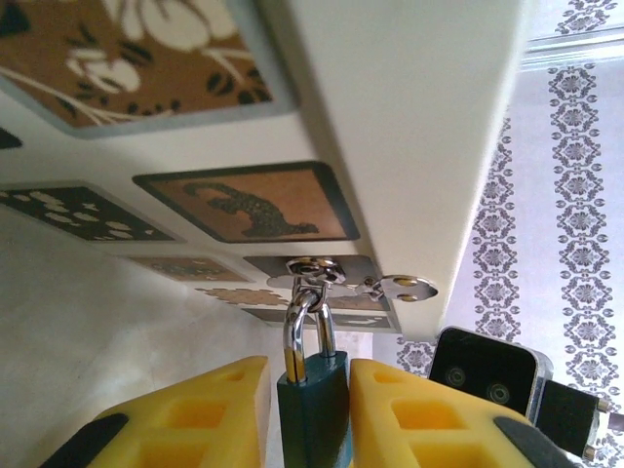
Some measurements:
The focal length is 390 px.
<question>Is the spot at pixel column 453, row 409 or is the spot at pixel column 431, row 56 the farther one from the camera?</question>
<answer>The spot at pixel column 453, row 409</answer>
<question>The tiny teal-blue padlock near column 314, row 409 to the metal hasp near column 317, row 270, how far in centimetres?</question>
<answer>3.0 centimetres</answer>
<question>Could you estimate how far the tiny teal-blue padlock near column 314, row 409 is from the camera in centimetres?</question>
<answer>8.3 centimetres</answer>
